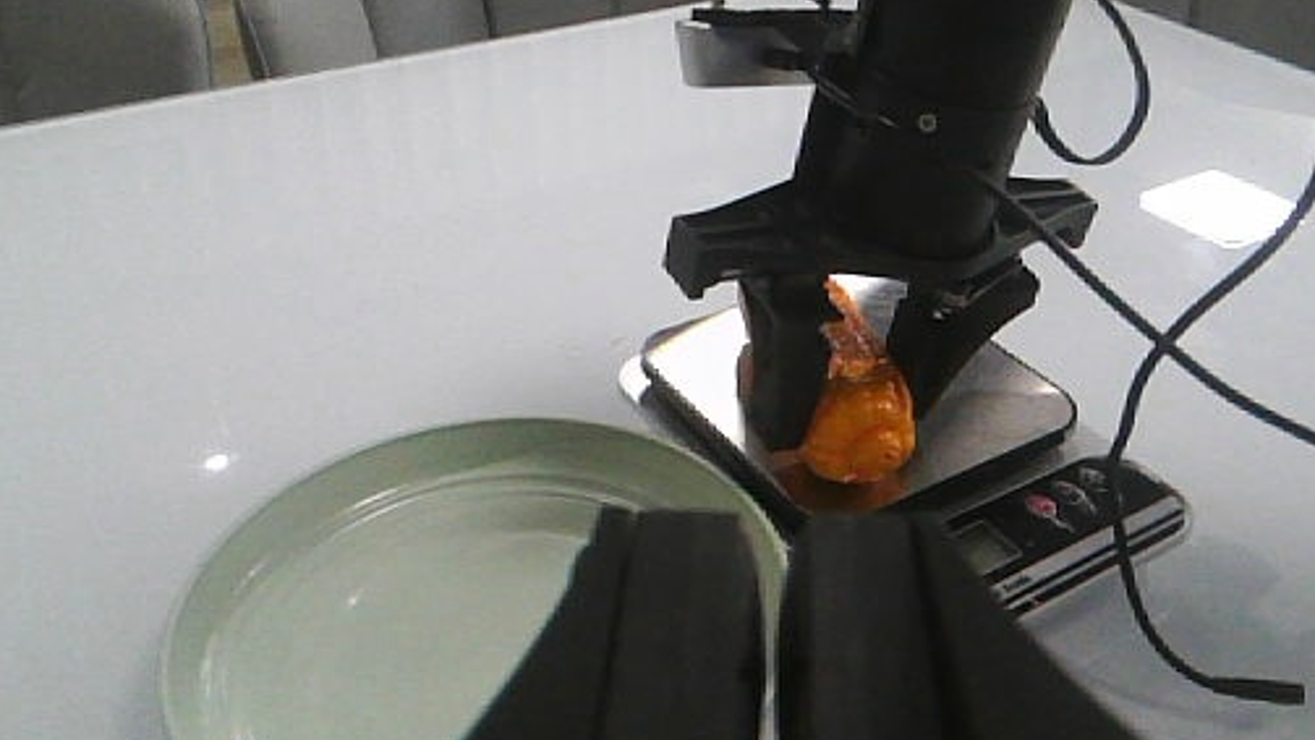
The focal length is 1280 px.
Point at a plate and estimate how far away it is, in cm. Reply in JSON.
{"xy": [359, 621], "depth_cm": 43.1}
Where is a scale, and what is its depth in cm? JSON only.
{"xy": [1002, 469], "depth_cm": 48.2}
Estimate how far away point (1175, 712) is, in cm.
42.5
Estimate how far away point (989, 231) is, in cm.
41.3
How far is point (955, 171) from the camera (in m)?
0.386
